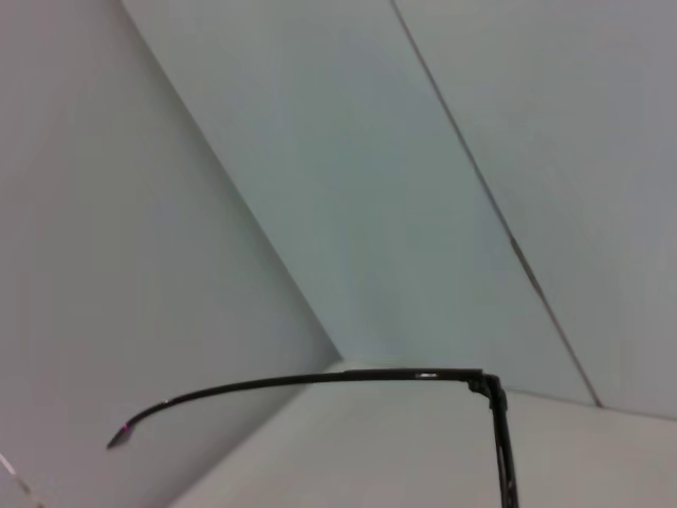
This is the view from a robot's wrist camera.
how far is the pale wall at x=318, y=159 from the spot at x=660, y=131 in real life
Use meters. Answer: 0.335 m
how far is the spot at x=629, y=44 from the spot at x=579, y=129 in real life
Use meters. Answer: 0.065 m
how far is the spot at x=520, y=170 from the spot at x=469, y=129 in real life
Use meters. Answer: 0.050 m
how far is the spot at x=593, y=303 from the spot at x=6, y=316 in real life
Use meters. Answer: 0.541 m
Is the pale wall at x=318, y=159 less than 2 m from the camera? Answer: yes
